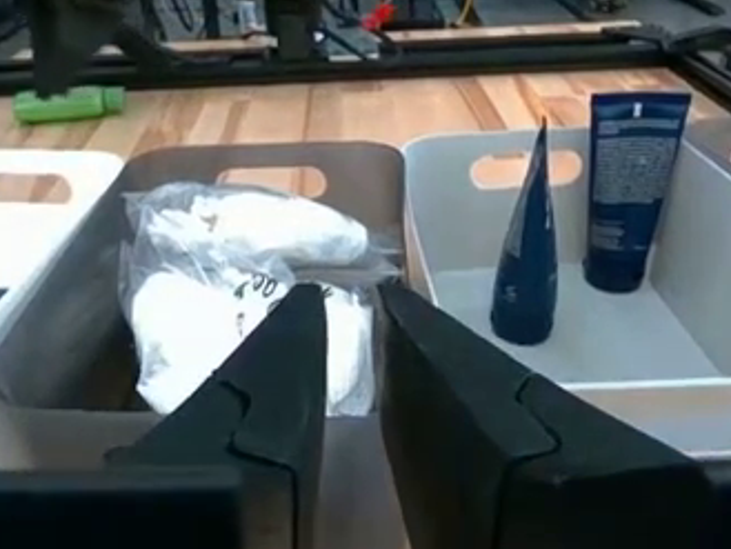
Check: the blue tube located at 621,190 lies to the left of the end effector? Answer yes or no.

no

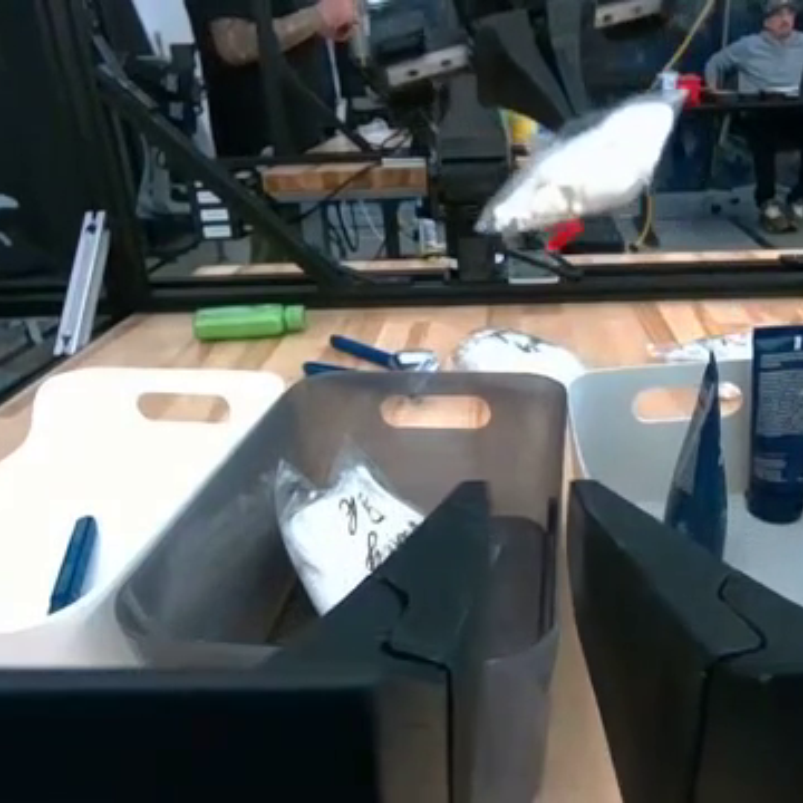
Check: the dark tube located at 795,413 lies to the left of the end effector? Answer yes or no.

no

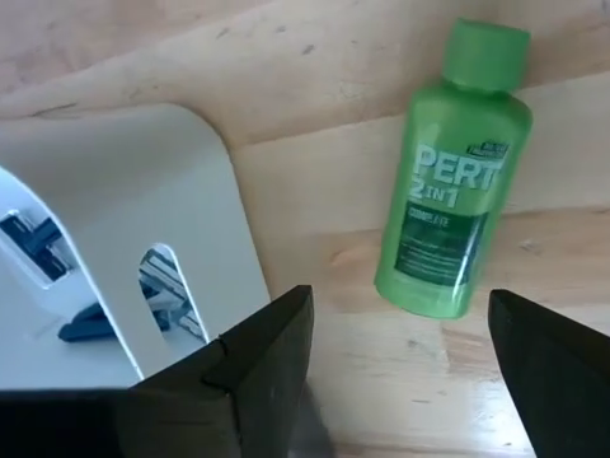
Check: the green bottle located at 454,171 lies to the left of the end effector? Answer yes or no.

no

